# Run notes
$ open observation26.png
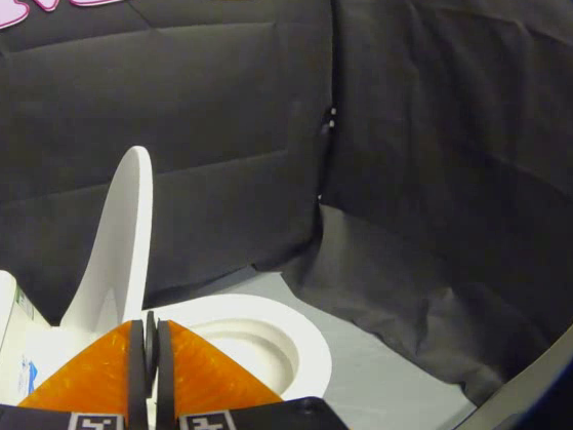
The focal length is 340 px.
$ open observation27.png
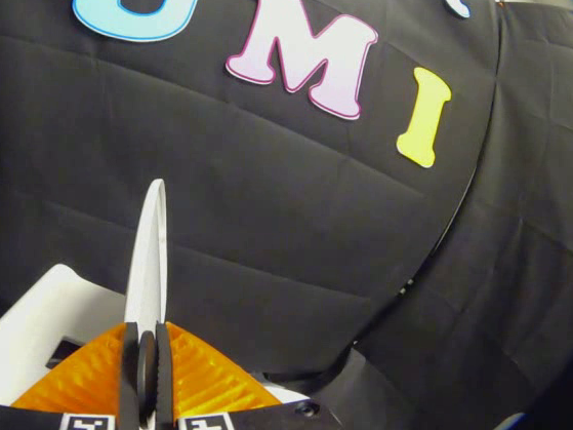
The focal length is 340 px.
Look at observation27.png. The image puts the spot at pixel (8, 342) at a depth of 233 mm.
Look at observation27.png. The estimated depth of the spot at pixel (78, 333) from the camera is 323 mm.
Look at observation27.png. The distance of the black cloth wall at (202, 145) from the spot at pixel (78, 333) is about 518 mm.
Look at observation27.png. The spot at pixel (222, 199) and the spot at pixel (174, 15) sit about 497 mm from each other.
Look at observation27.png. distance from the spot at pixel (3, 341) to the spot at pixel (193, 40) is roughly 726 mm
